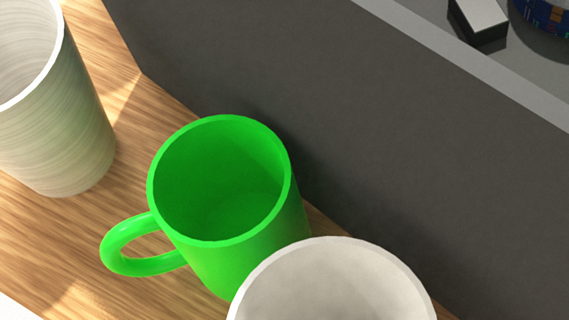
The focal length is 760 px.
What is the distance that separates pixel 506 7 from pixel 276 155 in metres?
0.20

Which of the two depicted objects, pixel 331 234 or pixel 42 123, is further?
pixel 331 234

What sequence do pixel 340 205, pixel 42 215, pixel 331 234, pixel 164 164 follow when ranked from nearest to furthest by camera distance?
pixel 164 164
pixel 340 205
pixel 331 234
pixel 42 215

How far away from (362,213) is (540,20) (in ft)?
0.58

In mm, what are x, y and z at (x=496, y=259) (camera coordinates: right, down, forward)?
(82, 39, 296)

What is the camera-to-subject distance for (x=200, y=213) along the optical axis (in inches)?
17.00

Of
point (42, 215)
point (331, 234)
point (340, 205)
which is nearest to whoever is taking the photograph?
point (340, 205)

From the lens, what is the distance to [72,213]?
1.507 ft

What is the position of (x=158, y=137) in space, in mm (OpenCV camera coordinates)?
(-78, -14, 475)

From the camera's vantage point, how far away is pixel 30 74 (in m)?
0.46

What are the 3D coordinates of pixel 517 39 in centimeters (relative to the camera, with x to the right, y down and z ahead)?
(14.2, -7.3, 46.6)

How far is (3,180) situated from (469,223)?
310 millimetres

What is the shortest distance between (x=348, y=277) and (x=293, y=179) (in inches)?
2.06

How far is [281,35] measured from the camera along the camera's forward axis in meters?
0.28

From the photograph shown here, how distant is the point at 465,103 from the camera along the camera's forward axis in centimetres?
22.2

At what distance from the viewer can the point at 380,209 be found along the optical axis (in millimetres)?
353

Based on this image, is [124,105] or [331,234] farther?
[124,105]

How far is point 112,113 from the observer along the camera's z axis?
48.8cm

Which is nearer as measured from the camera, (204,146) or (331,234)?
(204,146)

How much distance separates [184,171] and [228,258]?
6.2 centimetres

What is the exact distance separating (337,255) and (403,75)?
12.3cm

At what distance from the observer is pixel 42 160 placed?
41.3 cm

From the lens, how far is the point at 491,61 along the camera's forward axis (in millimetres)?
209
